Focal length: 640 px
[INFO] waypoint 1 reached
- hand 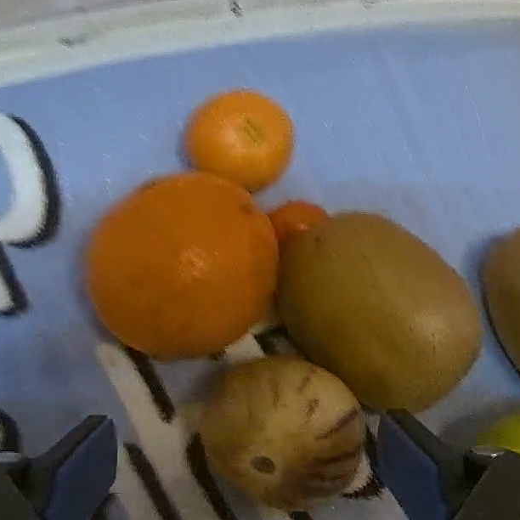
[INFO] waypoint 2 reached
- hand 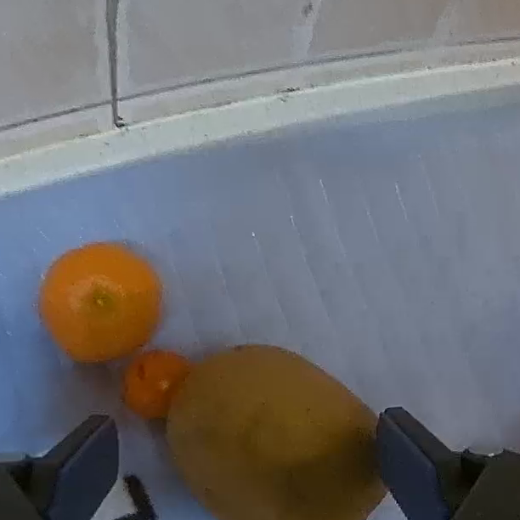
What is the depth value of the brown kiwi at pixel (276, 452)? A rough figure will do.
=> About 131 millimetres
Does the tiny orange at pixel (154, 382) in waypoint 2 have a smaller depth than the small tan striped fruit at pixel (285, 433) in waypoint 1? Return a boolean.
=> False
